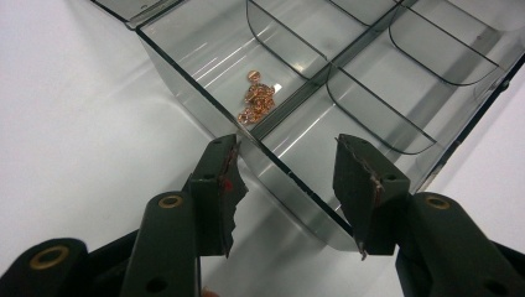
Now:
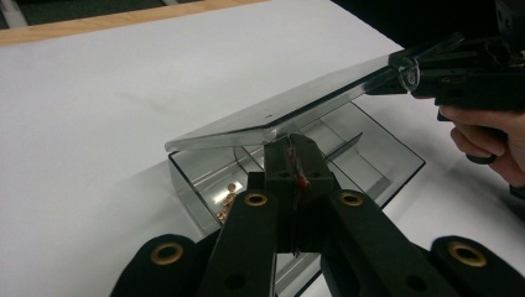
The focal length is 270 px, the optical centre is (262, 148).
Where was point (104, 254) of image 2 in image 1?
[90, 192]
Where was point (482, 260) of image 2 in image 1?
on the gripper
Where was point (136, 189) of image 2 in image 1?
[118, 101]
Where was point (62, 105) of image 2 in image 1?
out of view
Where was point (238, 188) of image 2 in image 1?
[262, 78]
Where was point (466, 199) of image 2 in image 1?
out of view
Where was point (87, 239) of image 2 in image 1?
[64, 176]
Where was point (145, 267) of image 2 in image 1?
on the gripper
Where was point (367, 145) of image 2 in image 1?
out of view
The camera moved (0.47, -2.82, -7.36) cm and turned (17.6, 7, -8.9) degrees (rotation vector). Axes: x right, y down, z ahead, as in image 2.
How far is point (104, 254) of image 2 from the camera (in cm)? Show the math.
In image 1: (90, 192)
Lens distortion: small
Without the rotation = (90, 192) rotated by (-17.6, -7, 8.9) degrees = (7, 257)
Disparity in x = 7 - 104 = -97 px
Pixels from centre = 7 - 262 = -255 px
Depth = (focal length × move right - pixels from centre × move ahead) / disparity = (270 × 0.47 - (-255) × (-7.36)) / (-97) = (126.9 - 1876.8) / (-97) = -1749.9 / (-97) = 18.0 cm
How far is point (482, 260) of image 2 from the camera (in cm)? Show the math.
In image 1: it moves with the camera, so can't triangulate
Depth ≈ 5.4 cm
